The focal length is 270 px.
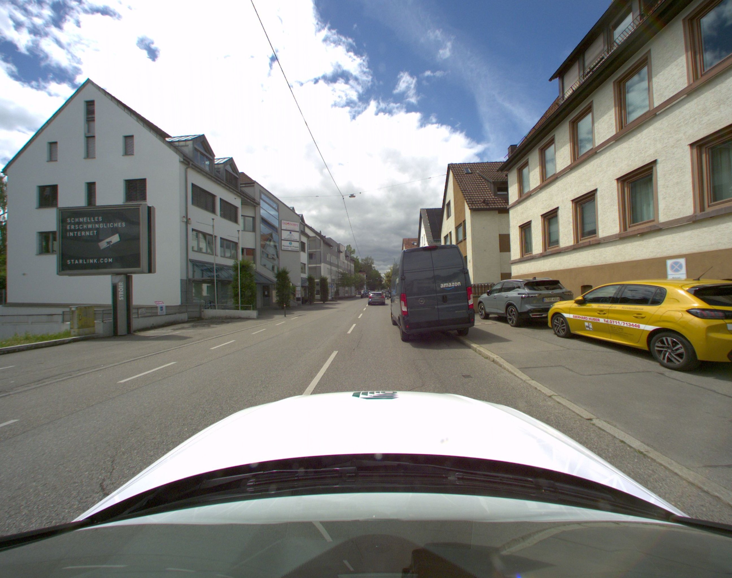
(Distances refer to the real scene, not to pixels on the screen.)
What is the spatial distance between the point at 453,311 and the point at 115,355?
370 inches

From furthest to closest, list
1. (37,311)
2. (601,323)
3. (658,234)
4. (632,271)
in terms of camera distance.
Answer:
1. (37,311)
2. (632,271)
3. (658,234)
4. (601,323)

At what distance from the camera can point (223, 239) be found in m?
22.8

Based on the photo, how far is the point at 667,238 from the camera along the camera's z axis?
6.71 metres

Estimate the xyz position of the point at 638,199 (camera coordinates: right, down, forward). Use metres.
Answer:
(7.61, -2.46, 7.78)

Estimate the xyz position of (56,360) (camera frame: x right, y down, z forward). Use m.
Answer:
(-8.29, 1.89, 7.22)

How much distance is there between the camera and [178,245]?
1803cm

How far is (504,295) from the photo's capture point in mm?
9803

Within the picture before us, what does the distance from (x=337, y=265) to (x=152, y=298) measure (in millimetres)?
45792

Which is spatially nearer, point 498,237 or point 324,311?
point 498,237

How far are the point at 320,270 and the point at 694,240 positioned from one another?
49.1 m

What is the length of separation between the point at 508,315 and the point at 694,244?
15.1 feet

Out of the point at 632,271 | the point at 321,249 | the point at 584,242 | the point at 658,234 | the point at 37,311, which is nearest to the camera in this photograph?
the point at 658,234

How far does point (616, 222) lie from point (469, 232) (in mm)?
12600

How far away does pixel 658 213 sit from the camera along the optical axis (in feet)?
22.6

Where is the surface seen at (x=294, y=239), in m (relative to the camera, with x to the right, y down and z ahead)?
(-8.39, -5.17, 29.83)

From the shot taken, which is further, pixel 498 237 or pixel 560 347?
pixel 498 237

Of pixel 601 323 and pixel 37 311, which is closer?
pixel 601 323

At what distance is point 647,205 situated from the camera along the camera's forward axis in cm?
759

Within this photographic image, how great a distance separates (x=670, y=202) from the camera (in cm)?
664

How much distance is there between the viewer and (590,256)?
9.13 meters

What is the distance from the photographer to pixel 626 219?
7.87 m

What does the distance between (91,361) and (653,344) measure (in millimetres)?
12210
